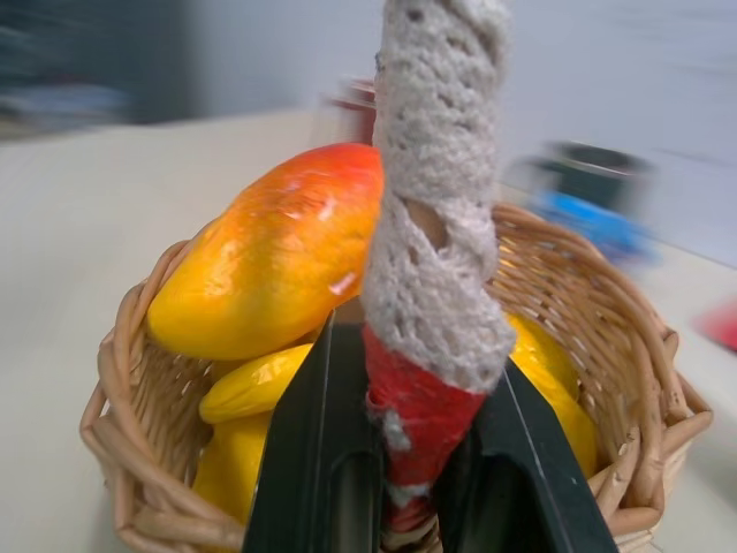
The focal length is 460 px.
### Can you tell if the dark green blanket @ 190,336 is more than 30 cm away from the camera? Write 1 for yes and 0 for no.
There isn't a dark green blanket in this view.

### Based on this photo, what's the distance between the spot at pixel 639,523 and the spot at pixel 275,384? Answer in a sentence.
That's roughly 9.9 cm.

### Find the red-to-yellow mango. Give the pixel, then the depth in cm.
276,265, 14.3 cm

